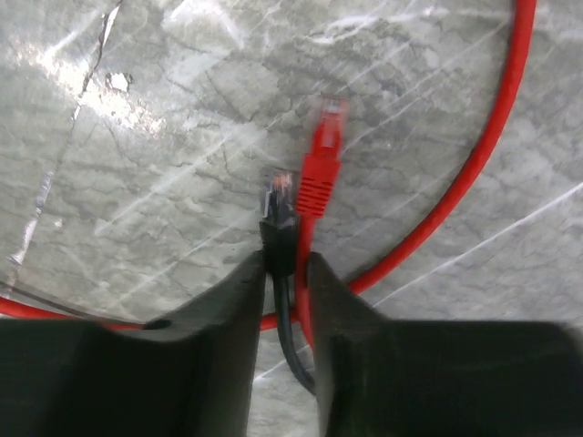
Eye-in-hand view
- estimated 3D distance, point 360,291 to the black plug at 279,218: 2 in
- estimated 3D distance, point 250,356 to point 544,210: 6 in
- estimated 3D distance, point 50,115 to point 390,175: 5 in
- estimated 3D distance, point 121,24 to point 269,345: 6 in
